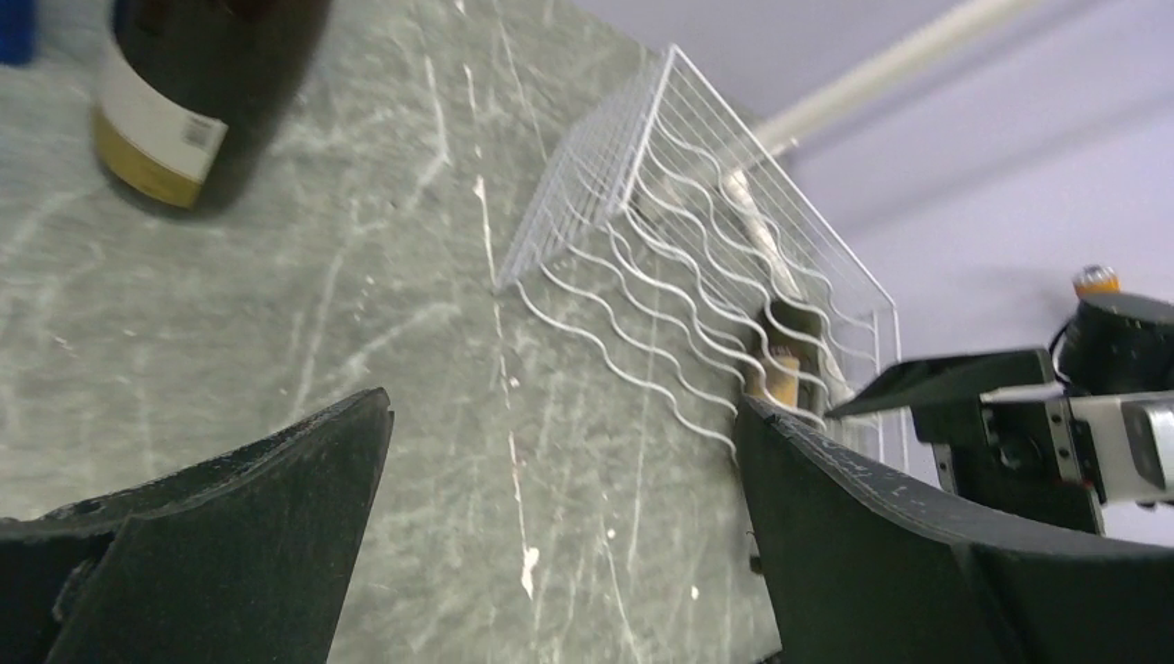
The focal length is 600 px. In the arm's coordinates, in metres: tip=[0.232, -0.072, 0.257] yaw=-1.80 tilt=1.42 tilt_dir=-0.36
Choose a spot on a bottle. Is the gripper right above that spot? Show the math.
Bottle: at (205, 62)
Where the gripper would land: (269, 528)
Gap right in the image ≈ -0.100 m
Gap up in the image ≈ 0.150 m
Image right, in the arm's axes = (cos(yaw), sin(yaw)) = (cos(-1.80), sin(-1.80)) = (-0.227, -0.974)
Image up, in the arm's axes = (-sin(yaw), cos(yaw)) = (0.974, -0.227)
Move = gap right * image right + gap up * image up = -0.100 * (-0.227, -0.974) + 0.150 * (0.974, -0.227) = (0.169, 0.063) m
Target = tip + move = (0.232, -0.072) + (0.169, 0.063) = (0.401, -0.009) m
Length of the move = sqrt(0.169^2 + 0.063^2) = 0.180 m
Lined up (within 0.02 m)? 0.180 >= 0.02, so no
